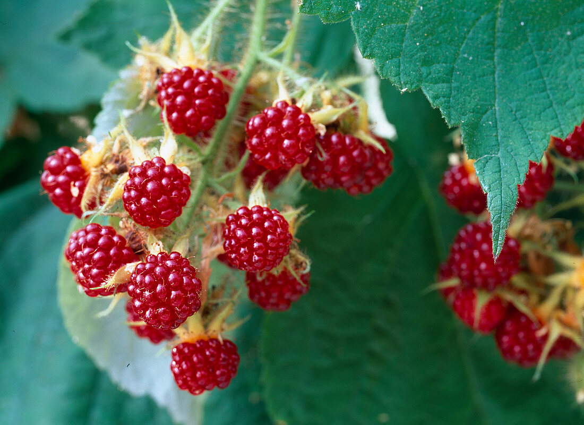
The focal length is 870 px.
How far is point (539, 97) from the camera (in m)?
0.156
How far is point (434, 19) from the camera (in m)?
0.157
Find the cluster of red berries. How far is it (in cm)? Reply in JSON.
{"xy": [169, 193], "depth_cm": 15.2}
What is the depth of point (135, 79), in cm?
18.5
